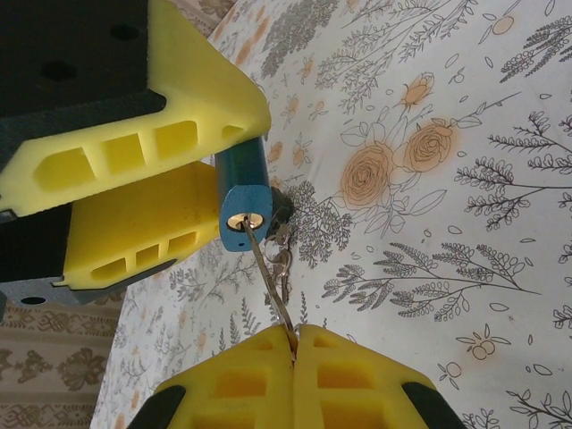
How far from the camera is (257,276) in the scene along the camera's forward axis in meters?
0.271

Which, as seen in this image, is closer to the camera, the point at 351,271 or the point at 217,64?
the point at 217,64

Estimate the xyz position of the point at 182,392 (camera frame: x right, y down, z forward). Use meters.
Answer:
(-0.019, 0.032, 0.062)

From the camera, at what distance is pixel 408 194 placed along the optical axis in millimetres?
180

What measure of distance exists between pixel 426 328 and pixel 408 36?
173 millimetres

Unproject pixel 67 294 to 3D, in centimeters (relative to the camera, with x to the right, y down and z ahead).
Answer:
(-6.7, 2.4, 10.5)

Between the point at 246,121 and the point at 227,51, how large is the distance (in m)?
0.490

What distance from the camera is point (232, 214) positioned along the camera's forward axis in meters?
0.097

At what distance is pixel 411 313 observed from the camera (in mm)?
159

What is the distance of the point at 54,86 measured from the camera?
0.198 ft

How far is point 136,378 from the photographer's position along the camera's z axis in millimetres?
421

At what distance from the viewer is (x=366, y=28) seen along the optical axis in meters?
0.253

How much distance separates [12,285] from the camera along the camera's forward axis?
93 mm

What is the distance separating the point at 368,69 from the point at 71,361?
0.648 metres

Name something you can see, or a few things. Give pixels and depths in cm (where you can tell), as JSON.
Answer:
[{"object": "keyhole", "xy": [245, 220], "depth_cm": 10.1}, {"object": "ring", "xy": [281, 261]}]

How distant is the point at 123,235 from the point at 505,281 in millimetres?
137

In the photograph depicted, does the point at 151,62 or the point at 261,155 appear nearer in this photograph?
the point at 151,62

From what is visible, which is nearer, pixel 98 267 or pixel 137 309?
pixel 98 267
